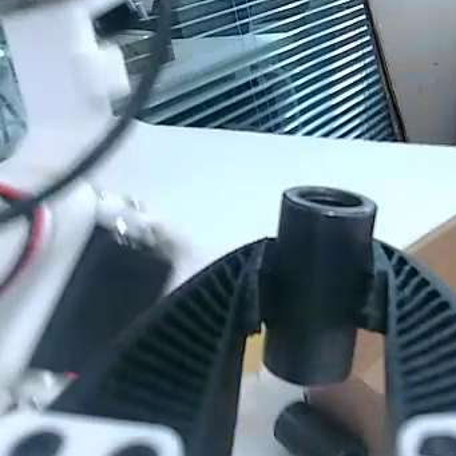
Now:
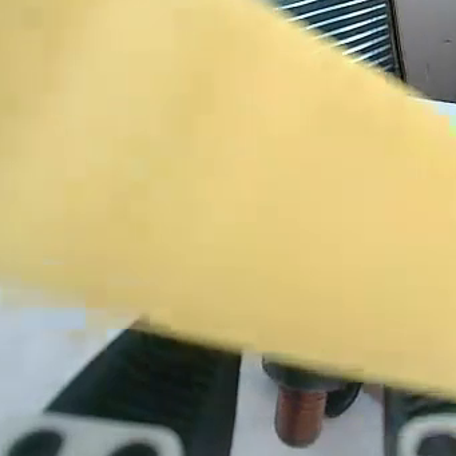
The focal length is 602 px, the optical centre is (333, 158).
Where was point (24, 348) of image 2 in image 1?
hidden
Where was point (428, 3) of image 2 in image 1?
[412, 31]
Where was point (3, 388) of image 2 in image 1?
out of view
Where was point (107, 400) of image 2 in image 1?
on the gripper
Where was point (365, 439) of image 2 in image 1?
out of view
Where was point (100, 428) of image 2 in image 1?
on the gripper
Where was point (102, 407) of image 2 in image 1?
on the gripper
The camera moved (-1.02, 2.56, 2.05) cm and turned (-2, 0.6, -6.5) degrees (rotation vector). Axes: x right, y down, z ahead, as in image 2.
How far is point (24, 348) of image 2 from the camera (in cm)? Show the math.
Match in image 1: hidden, so can't triangulate
Depth by eye ≈ 25.1 cm
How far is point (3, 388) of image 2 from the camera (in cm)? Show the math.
Match in image 1: out of view, so can't triangulate
Depth by eye ≈ 23.0 cm
